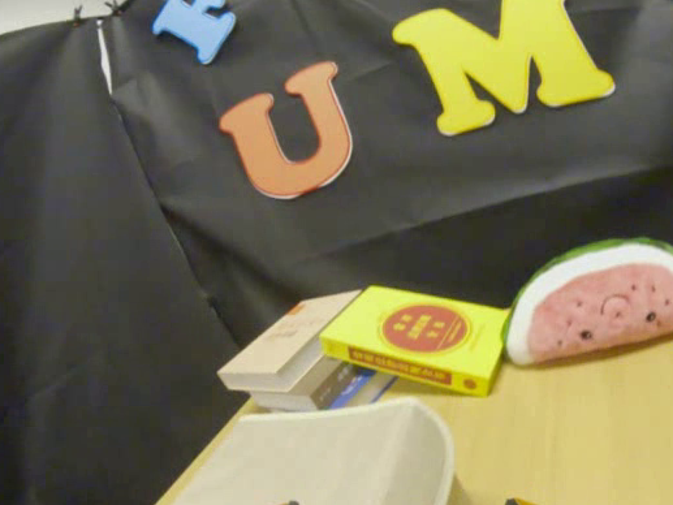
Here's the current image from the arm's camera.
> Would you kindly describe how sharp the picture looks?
The picture looks slightly soft and blurry overall, though the main objects are still easy to make out.
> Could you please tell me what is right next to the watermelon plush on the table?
A bright yellow book with a red circle on its cover is right next to the watermelon plush.
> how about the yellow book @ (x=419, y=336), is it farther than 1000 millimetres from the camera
no
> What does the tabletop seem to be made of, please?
Light-coloured wood or wood laminate
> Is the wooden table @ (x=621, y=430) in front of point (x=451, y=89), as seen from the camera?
yes
